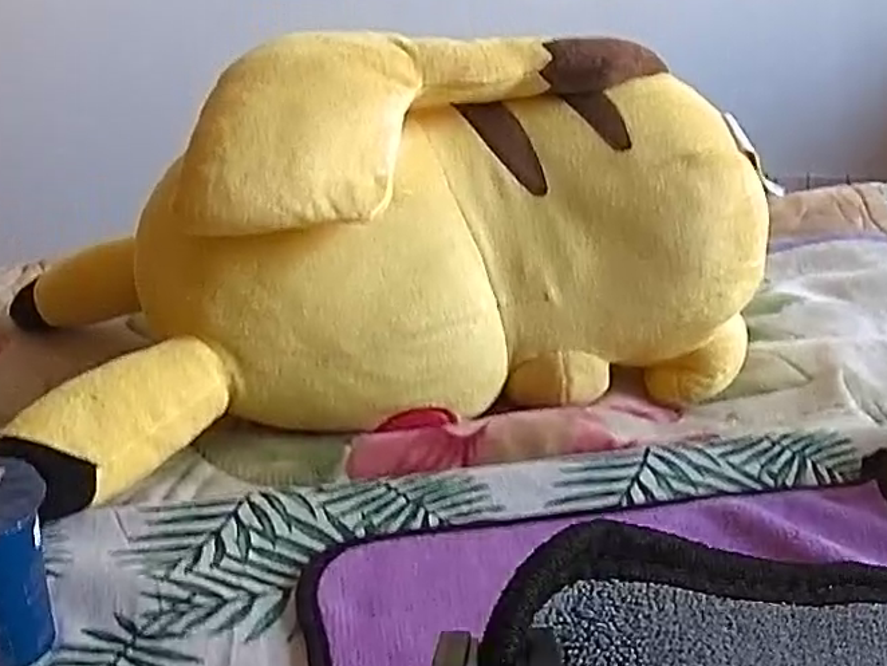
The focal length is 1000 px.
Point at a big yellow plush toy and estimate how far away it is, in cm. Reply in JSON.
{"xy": [386, 223], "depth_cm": 51.4}
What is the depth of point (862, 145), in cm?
164.7
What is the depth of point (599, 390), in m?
0.59
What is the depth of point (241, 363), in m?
0.50
